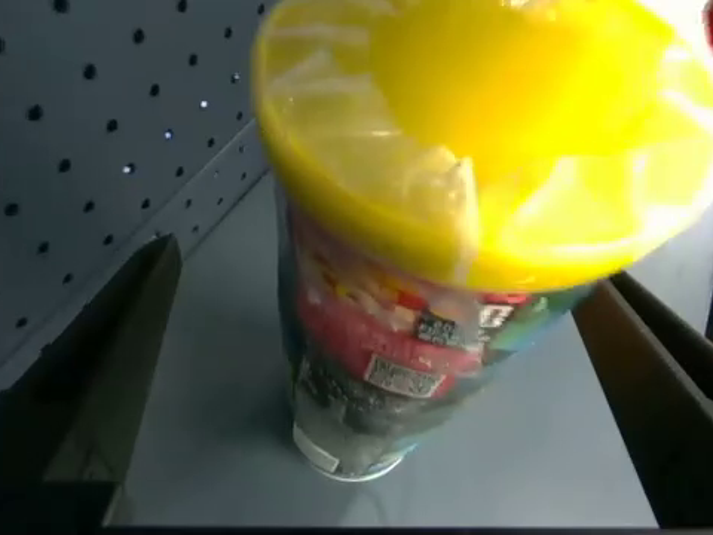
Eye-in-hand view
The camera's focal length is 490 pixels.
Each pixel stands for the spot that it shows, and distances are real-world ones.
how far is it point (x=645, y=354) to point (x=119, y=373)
9.8 centimeters

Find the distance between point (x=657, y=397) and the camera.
9.0 centimeters

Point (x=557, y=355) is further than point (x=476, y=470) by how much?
3.7 centimeters

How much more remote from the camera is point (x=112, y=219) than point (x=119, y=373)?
14.0 centimeters

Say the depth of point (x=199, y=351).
26.4 centimeters

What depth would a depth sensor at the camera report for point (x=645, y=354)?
9.3 centimeters

